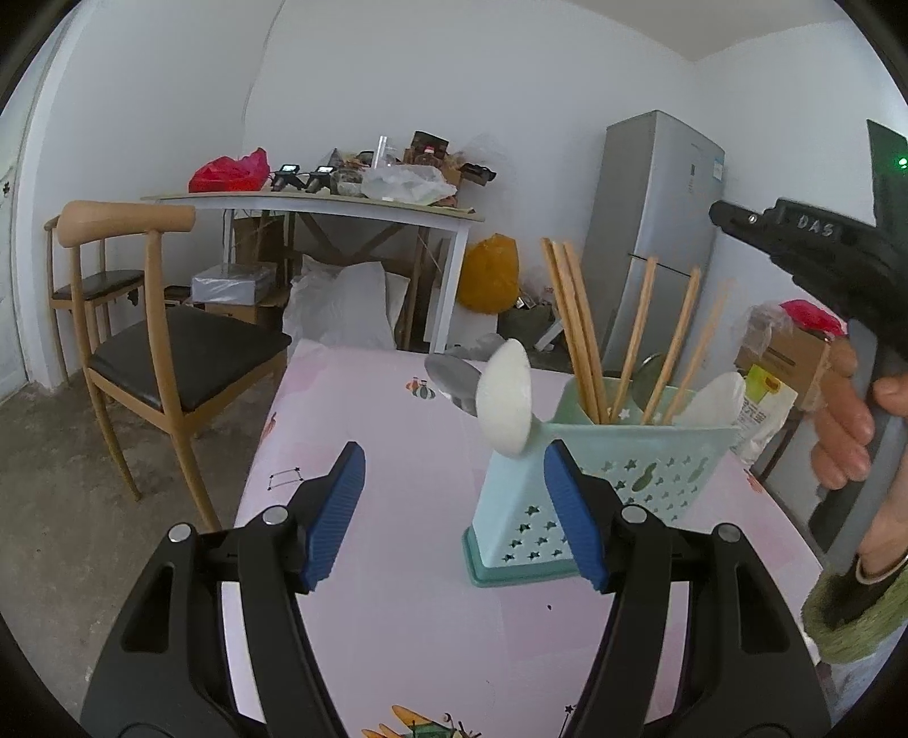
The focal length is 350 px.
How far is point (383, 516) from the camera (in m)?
0.252
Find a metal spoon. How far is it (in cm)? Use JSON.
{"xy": [455, 377], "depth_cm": 21.4}
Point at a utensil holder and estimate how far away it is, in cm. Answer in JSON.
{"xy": [657, 467], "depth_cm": 18.5}
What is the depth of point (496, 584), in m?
0.208
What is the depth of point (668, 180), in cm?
141.9
